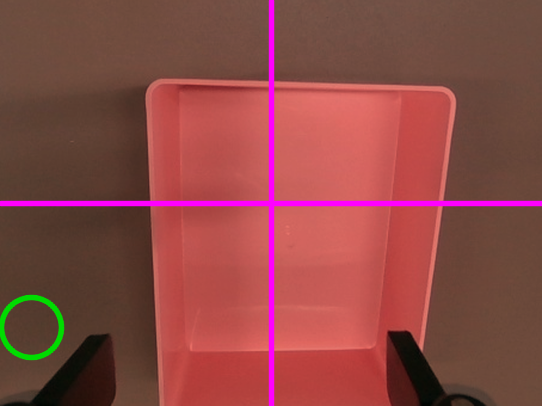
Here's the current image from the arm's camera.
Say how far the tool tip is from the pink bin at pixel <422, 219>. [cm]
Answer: I'd put it at 29.1 centimeters.
